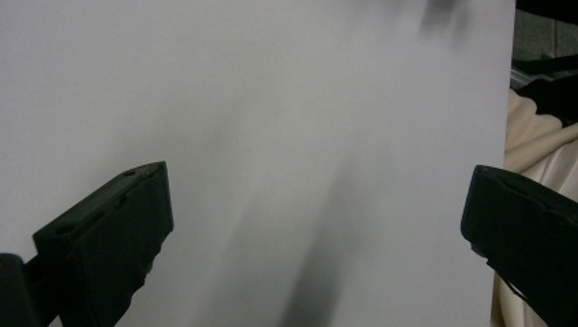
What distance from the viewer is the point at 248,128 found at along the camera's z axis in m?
0.164

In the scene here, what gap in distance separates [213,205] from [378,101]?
11.9 centimetres

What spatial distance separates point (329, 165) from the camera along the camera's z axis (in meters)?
0.164

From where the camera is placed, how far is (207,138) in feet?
0.518

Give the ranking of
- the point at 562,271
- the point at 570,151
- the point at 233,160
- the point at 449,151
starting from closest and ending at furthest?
1. the point at 562,271
2. the point at 233,160
3. the point at 449,151
4. the point at 570,151

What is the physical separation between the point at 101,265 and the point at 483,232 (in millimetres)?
93

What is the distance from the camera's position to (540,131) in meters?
0.277

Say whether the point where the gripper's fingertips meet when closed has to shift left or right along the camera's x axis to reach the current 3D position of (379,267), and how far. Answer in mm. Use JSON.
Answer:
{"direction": "right", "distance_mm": 35}

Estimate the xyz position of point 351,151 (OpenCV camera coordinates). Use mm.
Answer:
(35, -7, 170)

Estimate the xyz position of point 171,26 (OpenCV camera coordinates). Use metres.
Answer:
(-0.073, -0.085, 0.183)

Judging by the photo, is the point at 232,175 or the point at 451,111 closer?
the point at 232,175

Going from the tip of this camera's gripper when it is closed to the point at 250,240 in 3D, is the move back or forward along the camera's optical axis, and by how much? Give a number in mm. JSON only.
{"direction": "forward", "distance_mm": 28}

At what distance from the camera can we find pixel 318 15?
0.683 ft

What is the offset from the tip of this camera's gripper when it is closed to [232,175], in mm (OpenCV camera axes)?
(-39, -2, 39)

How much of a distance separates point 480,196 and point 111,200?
0.305 feet

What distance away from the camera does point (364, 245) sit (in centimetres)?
15.0

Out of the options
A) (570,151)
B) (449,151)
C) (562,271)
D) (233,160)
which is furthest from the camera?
(570,151)

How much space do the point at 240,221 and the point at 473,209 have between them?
0.099 m

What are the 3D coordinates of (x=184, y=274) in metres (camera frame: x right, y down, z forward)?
(-0.046, 0.049, 0.131)

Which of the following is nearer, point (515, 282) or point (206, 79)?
point (515, 282)

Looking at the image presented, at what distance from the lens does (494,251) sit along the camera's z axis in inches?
2.99

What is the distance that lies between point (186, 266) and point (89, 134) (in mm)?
83

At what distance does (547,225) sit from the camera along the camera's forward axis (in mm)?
63

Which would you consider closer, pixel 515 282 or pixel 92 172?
pixel 515 282

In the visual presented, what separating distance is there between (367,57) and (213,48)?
0.101 meters

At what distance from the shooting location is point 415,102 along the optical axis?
0.193 metres

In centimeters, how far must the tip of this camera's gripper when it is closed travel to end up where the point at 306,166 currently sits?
4.8
